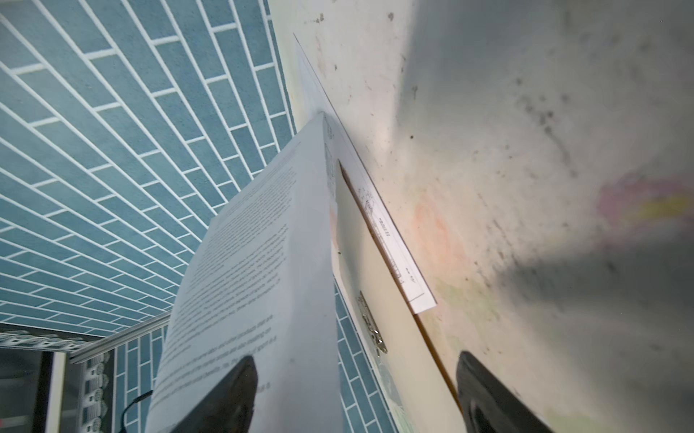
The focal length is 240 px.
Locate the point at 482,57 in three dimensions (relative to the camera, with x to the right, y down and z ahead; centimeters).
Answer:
(4.0, -4.9, 7.5)

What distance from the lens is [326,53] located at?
196 mm

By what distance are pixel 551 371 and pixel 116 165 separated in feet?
2.094

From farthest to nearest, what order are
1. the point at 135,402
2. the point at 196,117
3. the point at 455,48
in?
the point at 135,402 → the point at 196,117 → the point at 455,48

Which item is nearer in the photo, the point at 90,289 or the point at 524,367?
the point at 524,367

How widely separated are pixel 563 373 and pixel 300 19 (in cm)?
30.1

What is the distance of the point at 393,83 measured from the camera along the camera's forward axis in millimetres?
124

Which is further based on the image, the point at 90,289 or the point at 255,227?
the point at 90,289

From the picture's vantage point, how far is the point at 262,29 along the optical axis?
385 millimetres

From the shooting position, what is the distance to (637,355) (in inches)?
2.47

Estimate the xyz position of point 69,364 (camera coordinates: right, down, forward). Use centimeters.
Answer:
(-98.8, 44.7, 84.6)

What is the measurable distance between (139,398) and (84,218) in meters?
0.654

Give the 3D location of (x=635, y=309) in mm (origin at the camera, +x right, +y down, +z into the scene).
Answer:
(70, 19, 60)

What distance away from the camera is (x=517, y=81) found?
68mm

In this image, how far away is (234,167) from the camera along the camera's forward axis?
0.562 meters

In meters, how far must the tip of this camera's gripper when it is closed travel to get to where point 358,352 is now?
0.867

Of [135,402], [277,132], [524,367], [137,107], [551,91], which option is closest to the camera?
[551,91]

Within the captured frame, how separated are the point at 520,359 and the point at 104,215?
2.372 feet

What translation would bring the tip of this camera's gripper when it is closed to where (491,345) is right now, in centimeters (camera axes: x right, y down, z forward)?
(7.1, 0.6, 2.8)

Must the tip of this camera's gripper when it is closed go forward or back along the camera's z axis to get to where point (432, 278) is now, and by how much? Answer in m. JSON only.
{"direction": "forward", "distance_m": 0.064}

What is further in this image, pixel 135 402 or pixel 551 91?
pixel 135 402

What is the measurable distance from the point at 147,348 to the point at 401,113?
118.0 cm

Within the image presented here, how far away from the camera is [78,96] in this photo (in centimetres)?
35.1

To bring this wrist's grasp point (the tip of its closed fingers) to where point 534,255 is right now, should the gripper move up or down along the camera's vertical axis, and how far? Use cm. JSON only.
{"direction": "up", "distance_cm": 4.2}

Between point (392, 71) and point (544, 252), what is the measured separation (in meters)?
0.100

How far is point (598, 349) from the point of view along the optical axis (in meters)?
0.072

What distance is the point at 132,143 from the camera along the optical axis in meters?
0.430
